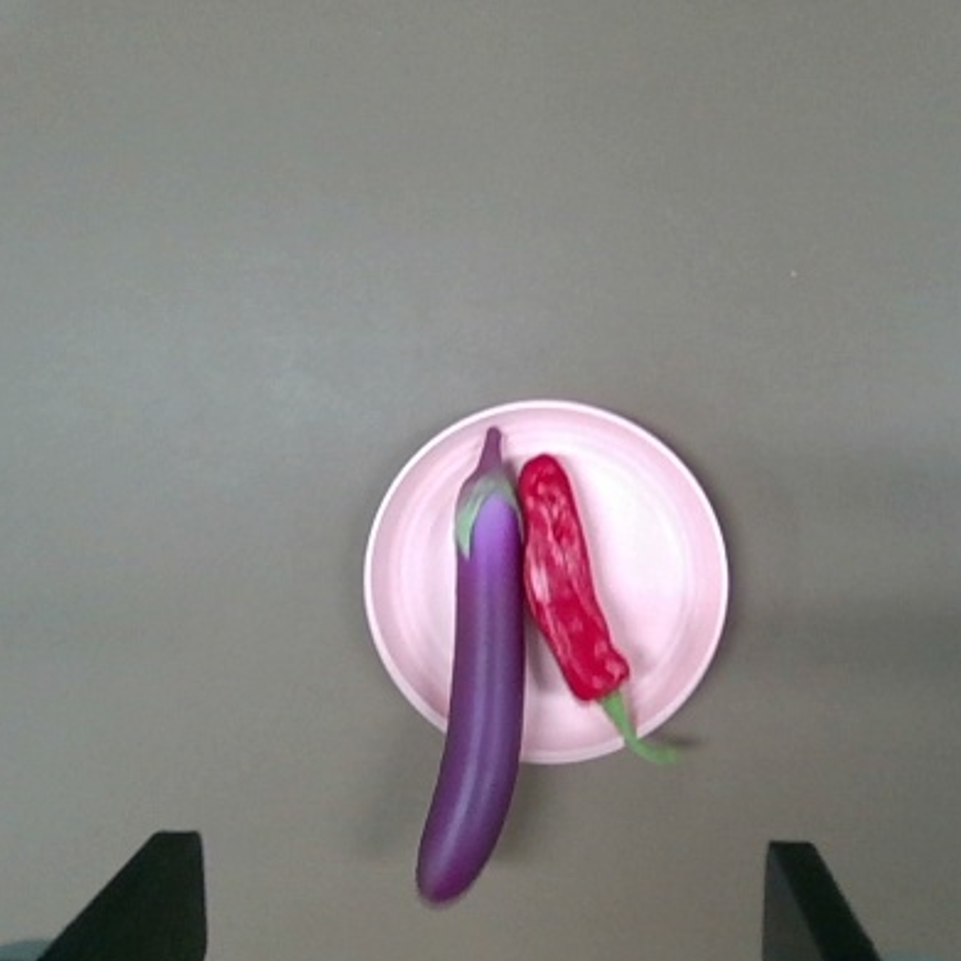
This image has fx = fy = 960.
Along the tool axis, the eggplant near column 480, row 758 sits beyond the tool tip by 31.9 cm.
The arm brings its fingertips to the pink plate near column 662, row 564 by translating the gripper 7.4 cm to the right, 1.5 cm up and 36.9 cm forward.
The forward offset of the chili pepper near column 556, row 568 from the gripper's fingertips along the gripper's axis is 34.3 cm.
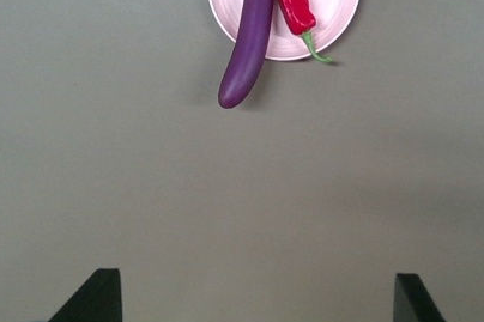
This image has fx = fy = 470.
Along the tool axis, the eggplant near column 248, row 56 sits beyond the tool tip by 41.2 cm.
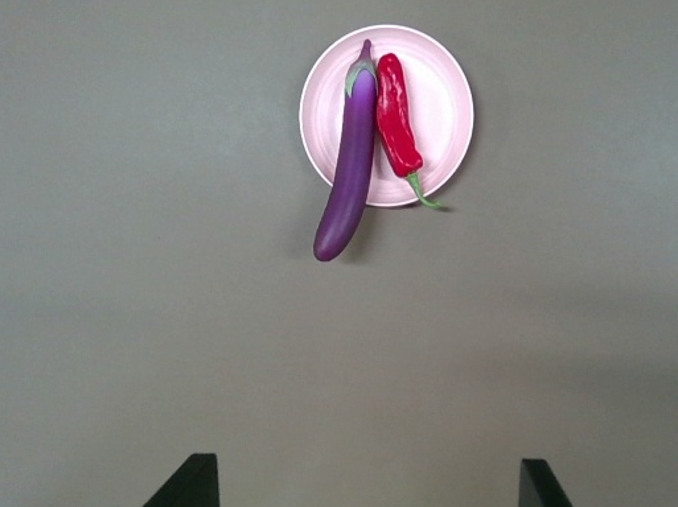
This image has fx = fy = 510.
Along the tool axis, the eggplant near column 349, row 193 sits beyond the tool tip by 40.3 cm.
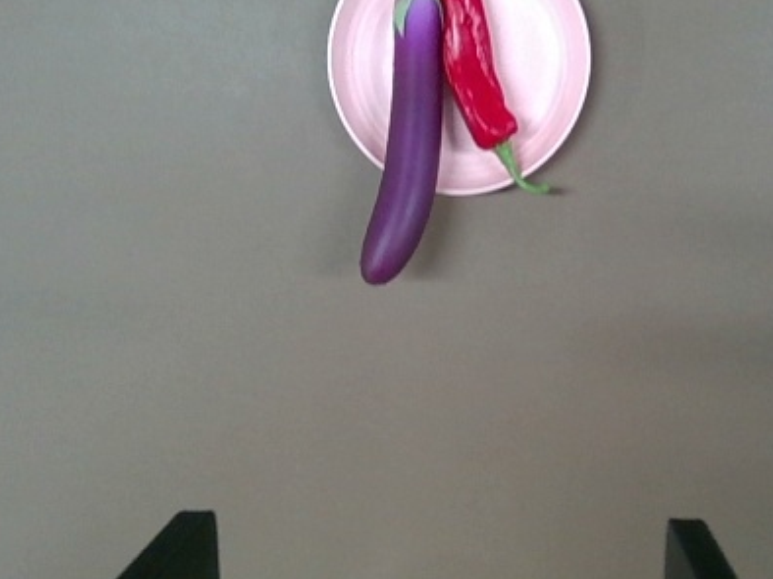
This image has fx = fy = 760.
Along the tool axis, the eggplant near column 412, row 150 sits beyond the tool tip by 39.5 cm.
